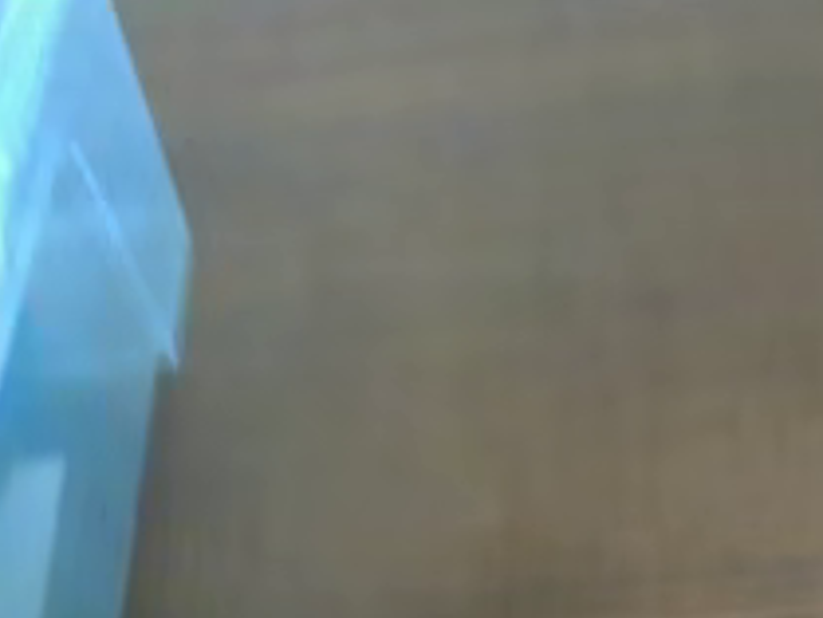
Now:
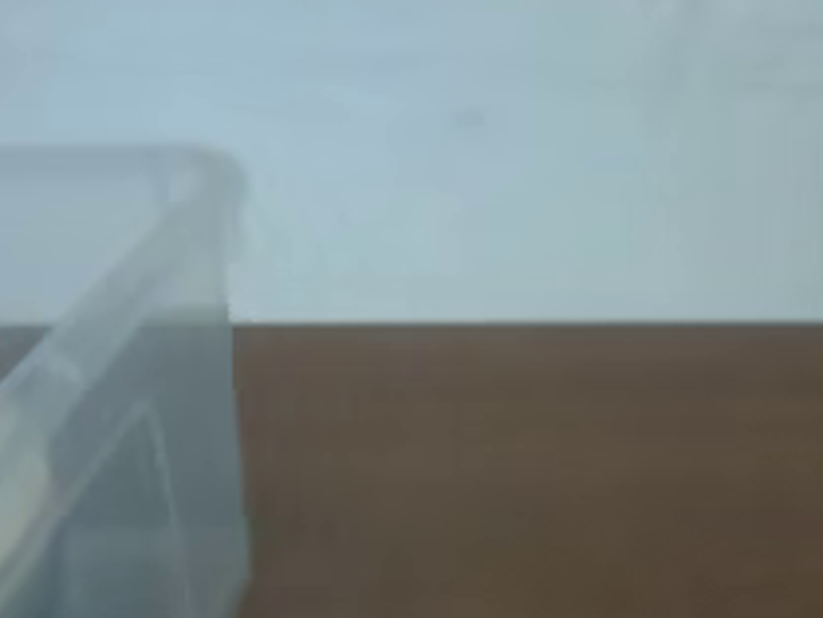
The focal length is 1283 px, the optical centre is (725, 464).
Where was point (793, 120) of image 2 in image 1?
out of view
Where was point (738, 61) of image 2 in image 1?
out of view
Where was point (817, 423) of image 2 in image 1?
[721, 18]
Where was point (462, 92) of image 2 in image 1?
out of view
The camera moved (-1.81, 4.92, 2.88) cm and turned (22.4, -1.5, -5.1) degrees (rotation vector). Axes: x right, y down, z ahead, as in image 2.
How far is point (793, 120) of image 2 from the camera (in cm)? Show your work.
Same point in image 1: out of view, so can't triangulate
Estimated depth ~ 58.9 cm
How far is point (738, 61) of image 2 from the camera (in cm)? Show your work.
Same point in image 1: out of view, so can't triangulate
Estimated depth ~ 57.5 cm
